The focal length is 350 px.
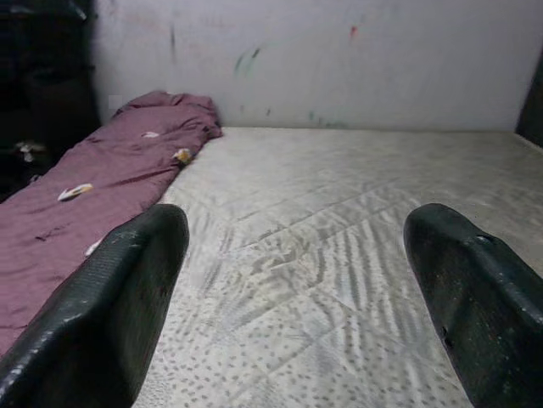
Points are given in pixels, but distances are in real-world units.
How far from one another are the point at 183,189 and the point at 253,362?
0.59 m

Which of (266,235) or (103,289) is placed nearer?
(103,289)

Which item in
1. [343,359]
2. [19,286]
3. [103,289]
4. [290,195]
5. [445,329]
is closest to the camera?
[103,289]

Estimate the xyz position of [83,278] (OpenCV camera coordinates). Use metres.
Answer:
(-0.035, 0.014, 0.063)

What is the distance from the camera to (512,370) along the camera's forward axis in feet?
0.20

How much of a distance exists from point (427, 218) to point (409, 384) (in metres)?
0.46

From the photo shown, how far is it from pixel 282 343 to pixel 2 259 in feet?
1.88

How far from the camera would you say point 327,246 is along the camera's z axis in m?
0.73

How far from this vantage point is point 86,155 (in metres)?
1.11

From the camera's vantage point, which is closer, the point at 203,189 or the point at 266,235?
the point at 266,235

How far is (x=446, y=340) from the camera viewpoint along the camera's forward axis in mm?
83

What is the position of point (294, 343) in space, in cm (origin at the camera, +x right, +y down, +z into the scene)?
(2.9, 21.1, 52.0)

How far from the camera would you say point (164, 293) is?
88 mm

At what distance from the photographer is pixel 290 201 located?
0.90 m

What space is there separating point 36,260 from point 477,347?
31.03 inches

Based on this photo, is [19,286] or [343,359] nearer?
[343,359]

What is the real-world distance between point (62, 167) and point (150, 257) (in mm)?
1176

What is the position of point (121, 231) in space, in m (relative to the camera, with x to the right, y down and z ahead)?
(-0.034, 0.006, 0.078)

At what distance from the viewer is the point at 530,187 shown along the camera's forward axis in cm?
96.8

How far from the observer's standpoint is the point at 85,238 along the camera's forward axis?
73.4 centimetres

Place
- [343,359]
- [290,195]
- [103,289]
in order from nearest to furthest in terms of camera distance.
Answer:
[103,289], [343,359], [290,195]

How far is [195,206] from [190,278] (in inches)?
10.81

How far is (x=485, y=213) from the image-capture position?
84.9cm
